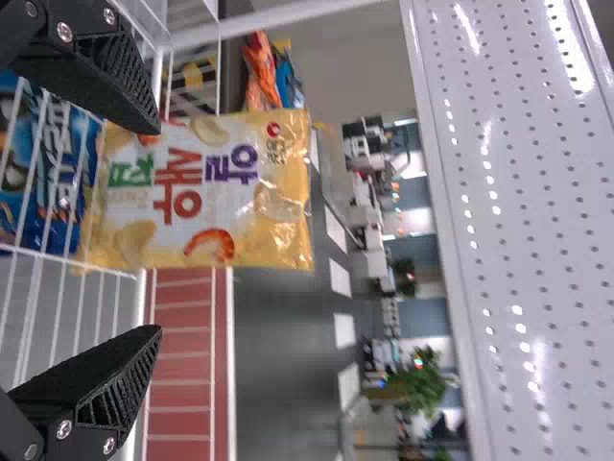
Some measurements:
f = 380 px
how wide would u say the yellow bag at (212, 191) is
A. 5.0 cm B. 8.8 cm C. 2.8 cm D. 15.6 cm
D. 15.6 cm
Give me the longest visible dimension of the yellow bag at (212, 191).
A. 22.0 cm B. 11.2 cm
A. 22.0 cm
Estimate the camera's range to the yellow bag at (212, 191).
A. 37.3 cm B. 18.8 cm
A. 37.3 cm
